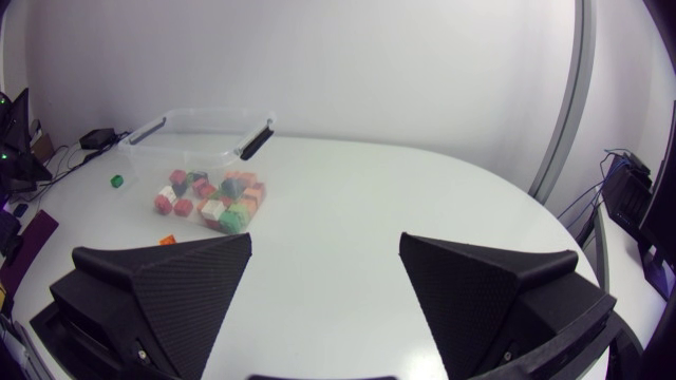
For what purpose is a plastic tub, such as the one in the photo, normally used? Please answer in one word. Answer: Storage
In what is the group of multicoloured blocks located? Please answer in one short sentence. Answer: The multicoloured blocks are in a clear plastic container.
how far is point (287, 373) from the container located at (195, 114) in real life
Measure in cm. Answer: 50.6
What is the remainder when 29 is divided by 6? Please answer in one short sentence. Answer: The remainder is 5.
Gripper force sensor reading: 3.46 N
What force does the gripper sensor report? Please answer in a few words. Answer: 3.46 N
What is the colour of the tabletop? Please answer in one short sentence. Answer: The tabletop is white.
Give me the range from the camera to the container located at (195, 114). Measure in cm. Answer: 45.6
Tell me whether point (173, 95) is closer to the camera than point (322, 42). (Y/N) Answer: N
